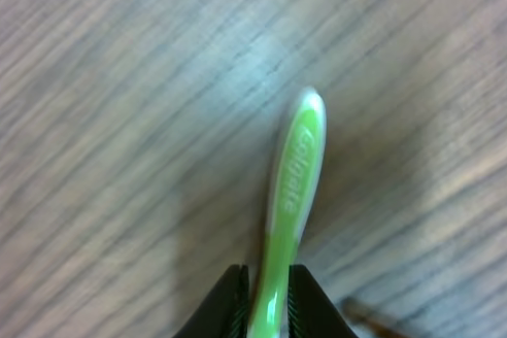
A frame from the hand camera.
Relative to the jaws and in their own frame, the green toothbrush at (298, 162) is 0.5 inches right, 1.0 inches up and 1.2 inches forward.
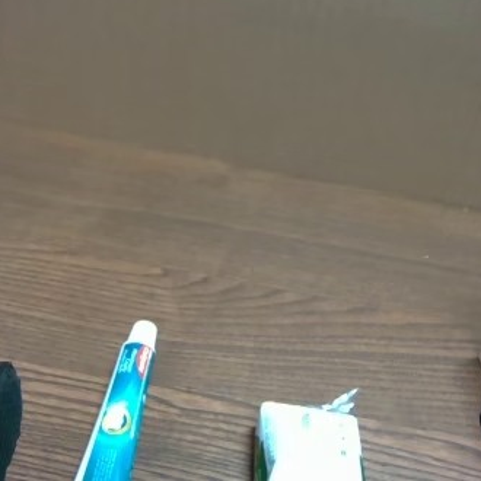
Relative to the jaws and in their own frame, the toothpaste tube at (123, 430) is 2.7 inches left, 5.4 inches down and 4.1 inches forward.
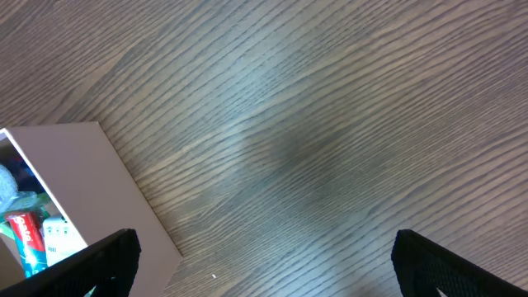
Relative to the jaws and in their own frame, the toothpaste tube is 9.9 inches left, 6.0 inches down and 5.8 inches forward.
